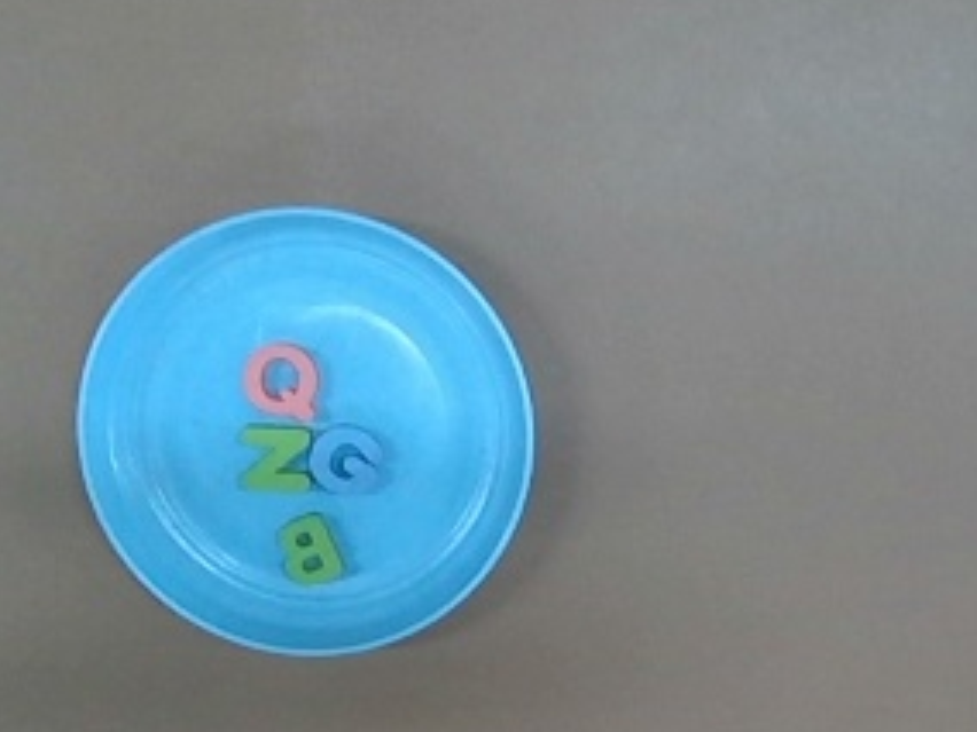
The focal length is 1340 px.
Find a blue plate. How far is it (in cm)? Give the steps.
Position in the image: (307, 403)
Edge pixels: (80, 433), (531, 433)
Span in the image = 531 − 80 = 451 px
Actual span ≈ 19.6 cm
Depth = focal length × actual span / span in the image = 1340 × 19.6 / 451 = 58.2 cm
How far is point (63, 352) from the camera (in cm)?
59.4
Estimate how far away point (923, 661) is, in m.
0.633
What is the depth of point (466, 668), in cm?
62.7
